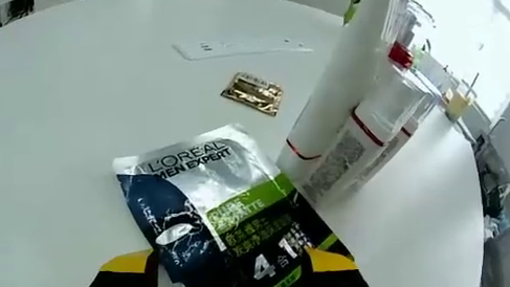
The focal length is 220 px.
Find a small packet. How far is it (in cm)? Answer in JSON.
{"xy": [250, 90], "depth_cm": 24.7}
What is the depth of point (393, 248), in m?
0.15
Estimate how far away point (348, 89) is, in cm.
10.3
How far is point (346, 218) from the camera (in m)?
0.16
